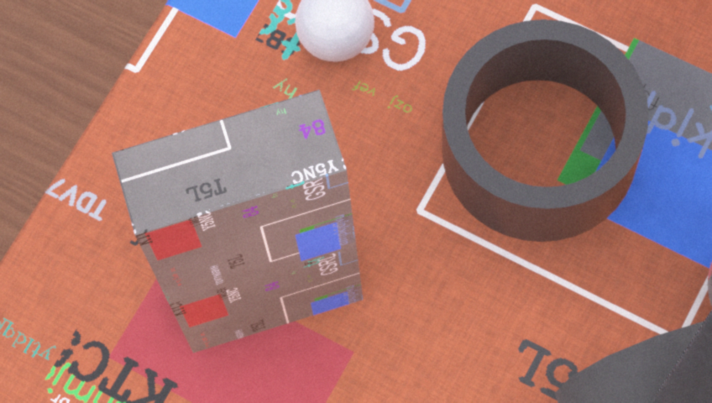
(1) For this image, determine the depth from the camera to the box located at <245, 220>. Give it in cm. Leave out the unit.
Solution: 68.8
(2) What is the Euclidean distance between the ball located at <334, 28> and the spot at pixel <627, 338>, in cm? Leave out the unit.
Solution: 20.8
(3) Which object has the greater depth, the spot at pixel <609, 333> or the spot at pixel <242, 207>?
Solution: spot at pixel <609, 333>
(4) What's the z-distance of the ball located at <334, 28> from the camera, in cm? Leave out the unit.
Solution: 84.7
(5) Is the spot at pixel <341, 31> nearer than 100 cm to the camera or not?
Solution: Yes.
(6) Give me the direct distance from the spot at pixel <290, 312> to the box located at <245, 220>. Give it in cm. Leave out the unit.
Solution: 13.9
